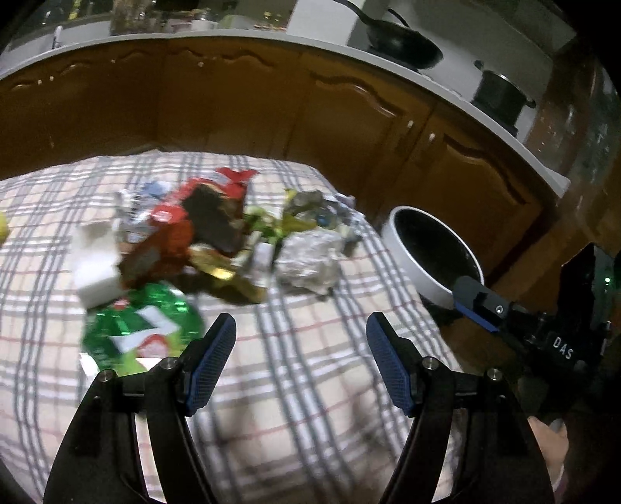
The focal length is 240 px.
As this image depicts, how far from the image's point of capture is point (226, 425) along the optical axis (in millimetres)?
127

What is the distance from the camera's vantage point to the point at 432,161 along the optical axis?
57.1 cm

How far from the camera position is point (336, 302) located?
0.753ft

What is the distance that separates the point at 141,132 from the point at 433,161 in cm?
148.8

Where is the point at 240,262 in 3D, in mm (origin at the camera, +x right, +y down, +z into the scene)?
(-48, 6, 194)

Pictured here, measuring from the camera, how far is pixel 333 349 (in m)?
0.194

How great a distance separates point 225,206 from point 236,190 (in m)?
0.018

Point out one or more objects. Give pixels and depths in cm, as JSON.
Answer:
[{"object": "green wrapper", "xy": [144, 330], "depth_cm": 12.8}]

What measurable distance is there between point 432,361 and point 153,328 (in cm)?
15.4

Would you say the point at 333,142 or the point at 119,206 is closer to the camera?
the point at 119,206

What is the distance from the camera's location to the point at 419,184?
627mm

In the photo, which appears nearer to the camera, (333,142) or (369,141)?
(369,141)

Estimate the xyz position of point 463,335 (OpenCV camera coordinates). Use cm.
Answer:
(67.2, 32.8, 77.3)

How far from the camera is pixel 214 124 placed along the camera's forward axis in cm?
91.0

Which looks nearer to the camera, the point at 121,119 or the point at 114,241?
the point at 114,241

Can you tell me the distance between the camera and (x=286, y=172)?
380mm

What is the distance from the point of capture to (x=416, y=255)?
1.457 feet

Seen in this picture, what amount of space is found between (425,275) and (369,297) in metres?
0.086
